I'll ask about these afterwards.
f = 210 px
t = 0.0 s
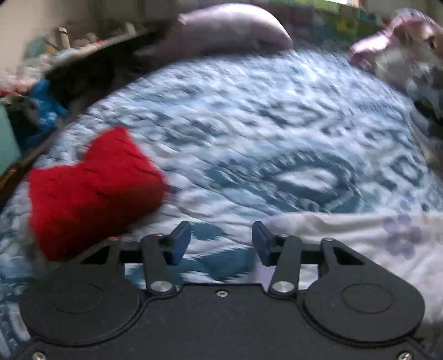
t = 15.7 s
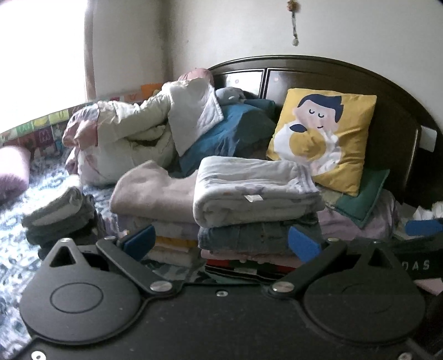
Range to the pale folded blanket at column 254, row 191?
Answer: 317 mm
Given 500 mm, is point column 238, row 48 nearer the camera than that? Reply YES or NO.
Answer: NO
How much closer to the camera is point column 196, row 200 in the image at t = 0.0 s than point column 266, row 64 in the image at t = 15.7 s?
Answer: 642 mm
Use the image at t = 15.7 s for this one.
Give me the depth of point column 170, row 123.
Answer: 894 mm
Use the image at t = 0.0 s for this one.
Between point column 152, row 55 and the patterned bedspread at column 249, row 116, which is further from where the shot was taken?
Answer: point column 152, row 55
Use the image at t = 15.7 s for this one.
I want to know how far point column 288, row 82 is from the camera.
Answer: 808 mm
